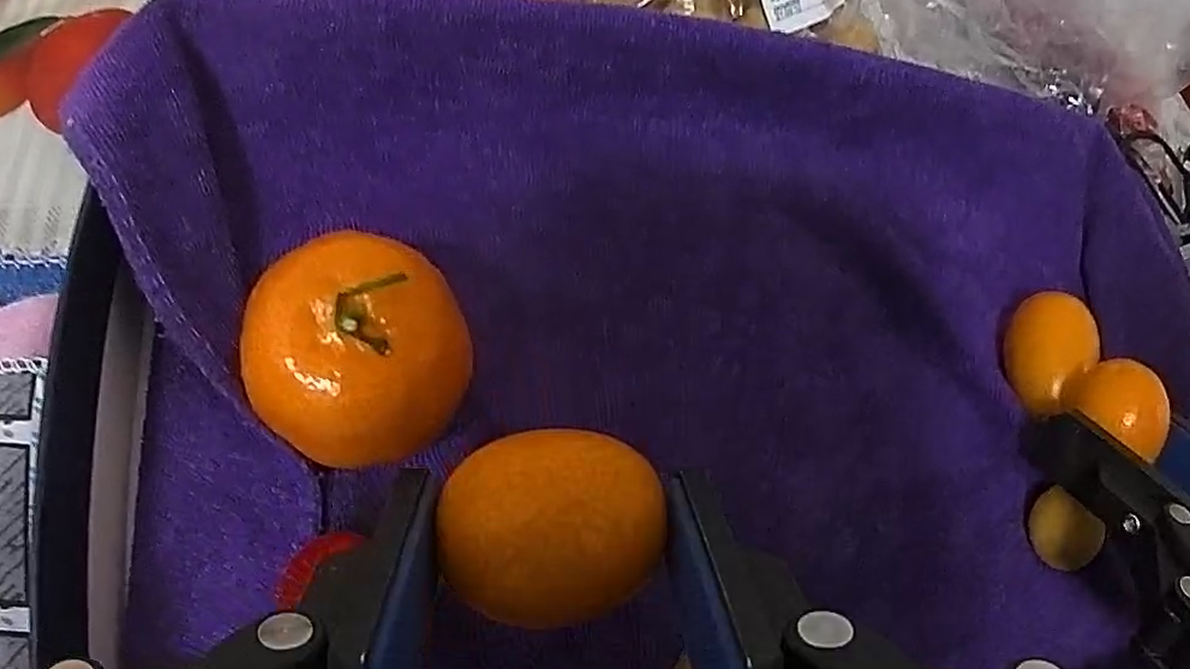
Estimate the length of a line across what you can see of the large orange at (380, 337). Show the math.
True span ≈ 4.0 cm
Edge pixels: (250, 403), (455, 300)
Span in pixels = √((455 - 250)² + (403 - 300)²) = 229 px
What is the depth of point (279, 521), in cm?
12.8
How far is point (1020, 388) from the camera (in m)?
0.179
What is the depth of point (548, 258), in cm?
17.3
